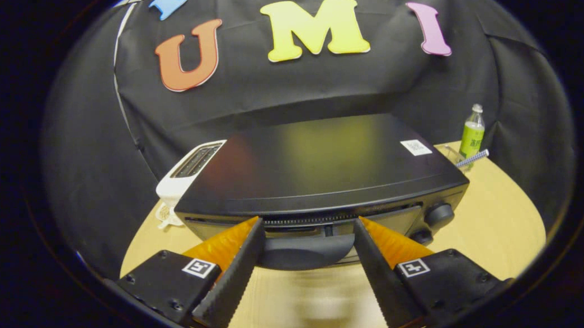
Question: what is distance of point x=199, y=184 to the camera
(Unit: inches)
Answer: 8.0

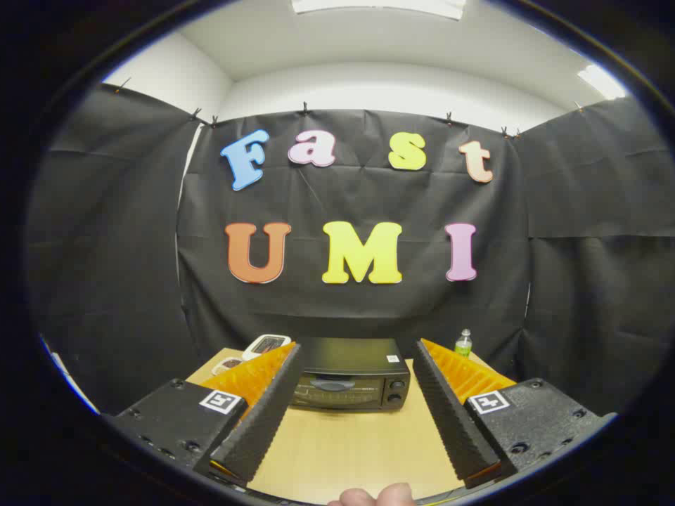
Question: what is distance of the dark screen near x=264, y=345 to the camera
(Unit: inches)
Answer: 26.3

